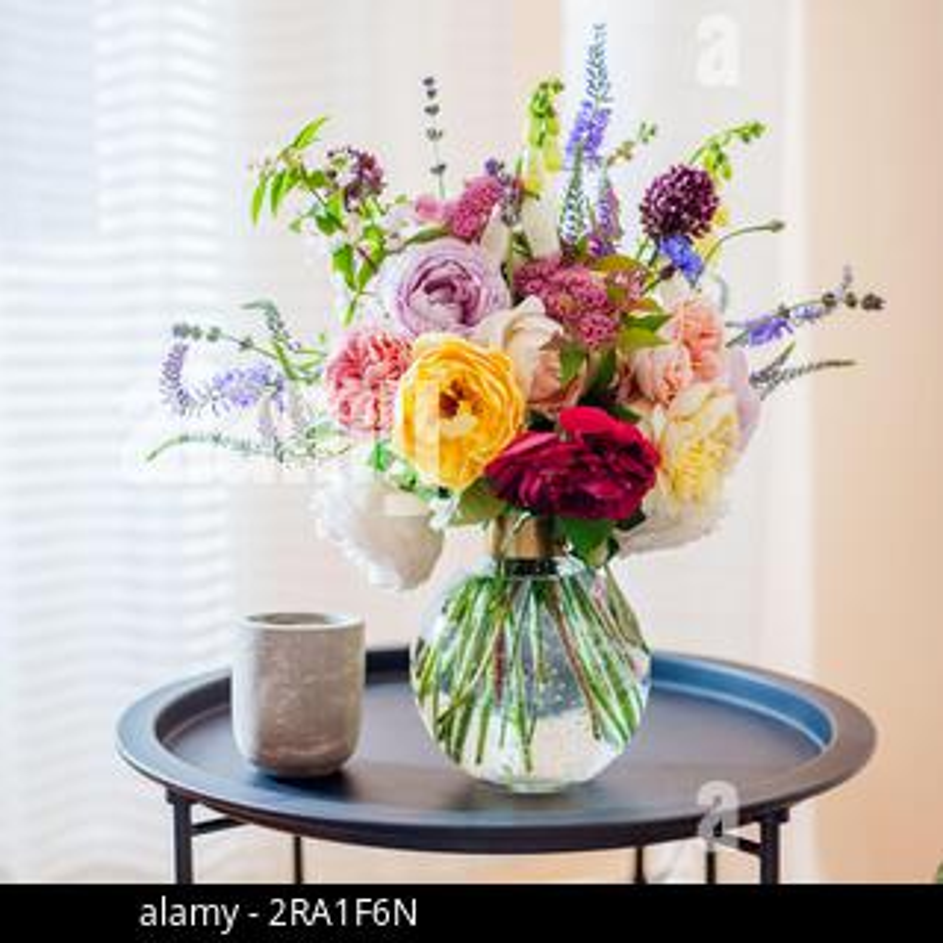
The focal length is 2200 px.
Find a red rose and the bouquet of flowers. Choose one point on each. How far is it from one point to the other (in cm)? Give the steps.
Red rose: pixel (579, 467), depth ~ 123.2 cm
Bouquet of flowers: pixel (511, 369), depth ~ 124.4 cm
Difference in the image plane ~ 6.6 cm
Depth difference = 124.4 - 123.2 = 1.2 cm
Straight-line distance = sqrt(difference in the image plane**2 + depth difference**2) = sqrt(6.6**2 + 1.2**2) = 6.7 cm
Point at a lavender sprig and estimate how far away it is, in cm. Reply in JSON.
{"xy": [803, 313], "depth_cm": 136.0}
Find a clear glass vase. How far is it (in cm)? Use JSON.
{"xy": [531, 667], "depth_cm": 131.8}
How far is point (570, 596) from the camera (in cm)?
132.8
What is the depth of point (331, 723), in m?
1.368
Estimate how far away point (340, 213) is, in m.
1.326
